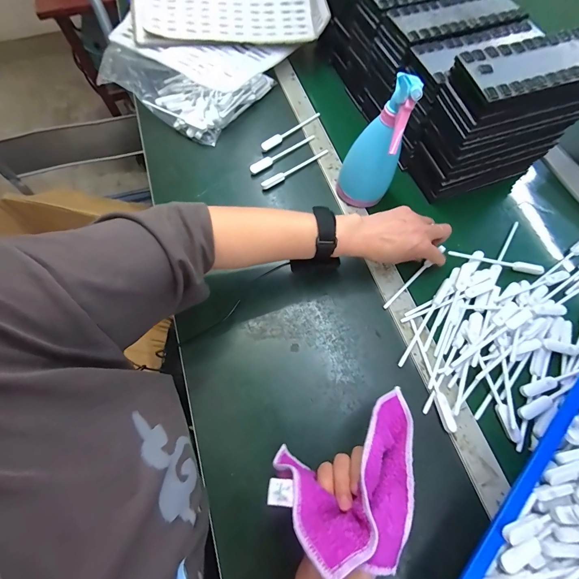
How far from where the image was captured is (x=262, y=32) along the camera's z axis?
58.1cm

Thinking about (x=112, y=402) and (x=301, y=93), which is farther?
(x=301, y=93)

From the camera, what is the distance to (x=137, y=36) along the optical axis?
556 millimetres

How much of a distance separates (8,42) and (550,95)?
7.539ft

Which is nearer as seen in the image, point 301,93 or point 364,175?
point 364,175

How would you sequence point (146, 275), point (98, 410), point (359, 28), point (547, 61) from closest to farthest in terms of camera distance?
point (98, 410) < point (146, 275) < point (547, 61) < point (359, 28)

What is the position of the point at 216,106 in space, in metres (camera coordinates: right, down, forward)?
(-0.135, -0.340, 0.556)

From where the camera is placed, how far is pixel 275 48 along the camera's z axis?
58.2 cm

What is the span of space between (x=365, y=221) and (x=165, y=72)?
0.49 m

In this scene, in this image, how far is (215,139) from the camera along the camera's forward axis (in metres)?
0.56

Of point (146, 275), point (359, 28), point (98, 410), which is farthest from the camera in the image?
point (359, 28)

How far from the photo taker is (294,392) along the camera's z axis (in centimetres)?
39.3

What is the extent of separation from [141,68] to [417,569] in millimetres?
867

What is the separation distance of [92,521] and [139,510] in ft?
0.13

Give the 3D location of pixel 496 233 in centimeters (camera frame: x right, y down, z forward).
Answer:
(33.9, -9.2, 49.2)

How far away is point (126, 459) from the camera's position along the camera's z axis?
0.24m

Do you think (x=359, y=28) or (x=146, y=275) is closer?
(x=146, y=275)

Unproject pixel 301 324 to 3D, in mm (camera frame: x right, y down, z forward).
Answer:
(18, 50, 430)

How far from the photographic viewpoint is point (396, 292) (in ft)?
1.45

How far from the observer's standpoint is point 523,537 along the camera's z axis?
28.7 centimetres

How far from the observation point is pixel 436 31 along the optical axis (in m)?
0.43

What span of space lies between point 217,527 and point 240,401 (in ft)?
0.43

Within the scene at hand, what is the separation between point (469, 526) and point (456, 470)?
56 millimetres
